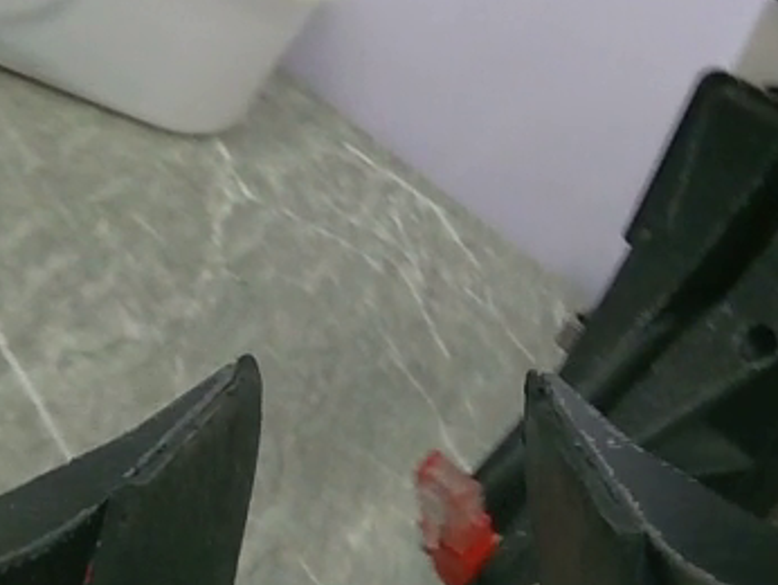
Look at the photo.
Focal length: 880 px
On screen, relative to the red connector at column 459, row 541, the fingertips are higher.
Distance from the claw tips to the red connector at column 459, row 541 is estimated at 4.1 cm.
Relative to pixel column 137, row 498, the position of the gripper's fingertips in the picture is higher.
